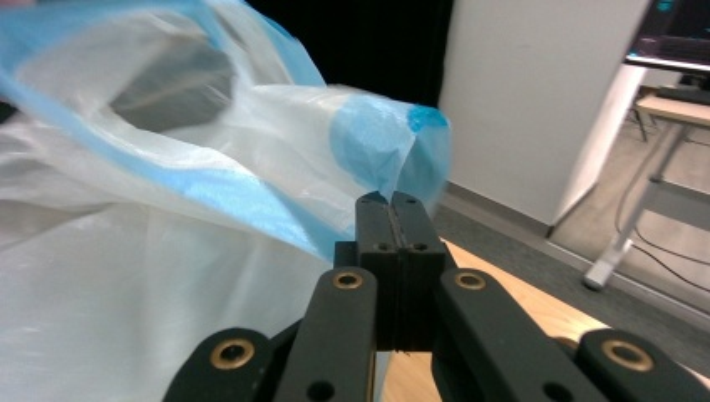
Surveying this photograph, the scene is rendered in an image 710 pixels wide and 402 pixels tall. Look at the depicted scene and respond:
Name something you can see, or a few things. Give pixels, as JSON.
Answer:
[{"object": "bag", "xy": [168, 208]}]

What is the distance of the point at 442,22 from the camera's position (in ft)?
5.373

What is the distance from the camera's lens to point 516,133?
5.539ft

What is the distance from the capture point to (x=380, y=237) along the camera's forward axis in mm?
85

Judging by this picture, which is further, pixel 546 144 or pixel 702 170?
pixel 702 170

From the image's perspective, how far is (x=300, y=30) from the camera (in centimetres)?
133.5

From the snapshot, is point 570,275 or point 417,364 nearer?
point 417,364

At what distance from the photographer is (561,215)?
1.754 meters

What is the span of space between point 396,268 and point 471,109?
1.856 m

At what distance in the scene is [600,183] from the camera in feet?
7.549

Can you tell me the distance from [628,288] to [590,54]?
3.101 ft

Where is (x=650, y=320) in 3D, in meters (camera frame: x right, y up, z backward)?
(1.081, -0.439, -1.318)

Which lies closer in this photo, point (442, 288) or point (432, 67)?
point (442, 288)

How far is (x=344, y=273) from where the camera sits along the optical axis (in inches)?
2.83

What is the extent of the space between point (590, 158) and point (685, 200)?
0.405m

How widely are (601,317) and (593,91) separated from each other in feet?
2.875

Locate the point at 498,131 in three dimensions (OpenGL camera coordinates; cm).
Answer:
(68.9, 32.9, -173.6)

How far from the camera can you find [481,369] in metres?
0.054
